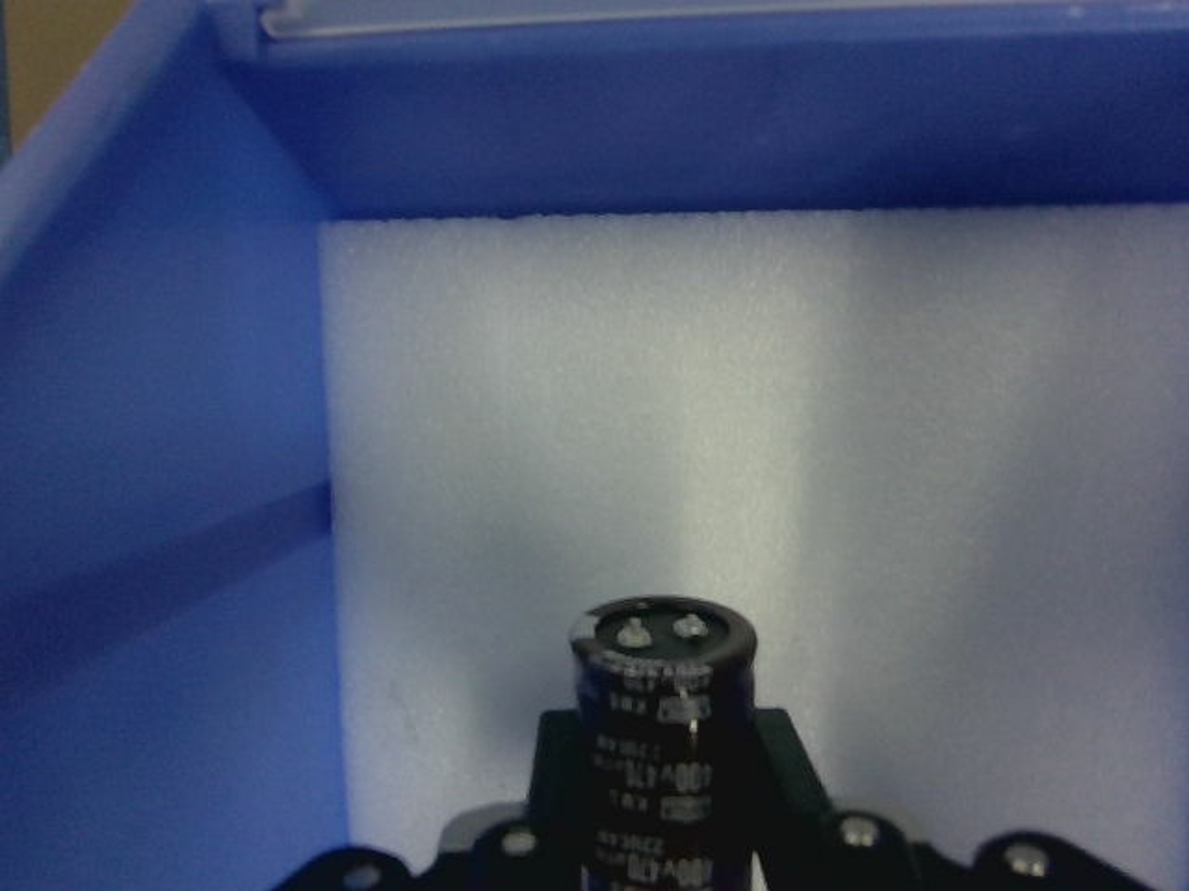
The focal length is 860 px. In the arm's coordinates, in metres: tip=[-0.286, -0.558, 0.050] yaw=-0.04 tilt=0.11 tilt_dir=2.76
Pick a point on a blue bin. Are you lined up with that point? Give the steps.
Blue bin: pixel (171, 750)
Where the gripper would land: (663, 762)
Gap right in the picture ≈ -0.080 m
Gap up in the picture ≈ 0.011 m
Picture right, in the arm's axes = (cos(yaw), sin(yaw)) = (cos(-0.04), sin(-0.04)) = (0.999, -0.040)
Picture up, in the arm's axes = (-sin(yaw), cos(yaw)) = (0.040, 0.999)
Move = gap right × picture right + gap up × picture up = -0.080 × (0.999, -0.040) + 0.011 × (0.040, 0.999) = (-0.079, 0.014) m
Goal = tip + move = (-0.286, -0.558) + (-0.079, 0.014) = (-0.365, -0.544) m
Length of the move = √((-0.079)² + 0.014²) = 0.080 m
Lined up (within 0.02 m)? 0.080 ≥ 0.02, so no
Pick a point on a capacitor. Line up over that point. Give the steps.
Capacitor: pixel (666, 685)
Where the gripper would land: (663, 762)
Gap right in the picture ≈ 0.001 m
Gap up in the picture ≈ 0.024 m
Picture right, in the arm's axes = (cos(yaw), sin(yaw)) = (cos(-0.04), sin(-0.04)) = (0.999, -0.040)
Picture up, in the arm's axes = (-sin(yaw), cos(yaw)) = (0.040, 0.999)
Move = gap right × picture right + gap up × picture up = 0.001 × (0.999, -0.040) + 0.024 × (0.040, 0.999) = (0.002, 0.024) m
Goal = tip + move = (-0.286, -0.558) + (0.002, 0.024) = (-0.284, -0.534) m
Length of the move = √(0.002² + 0.024²) = 0.024 m
Already lined up (within 0.02 m)? 0.024 ≥ 0.02, so no
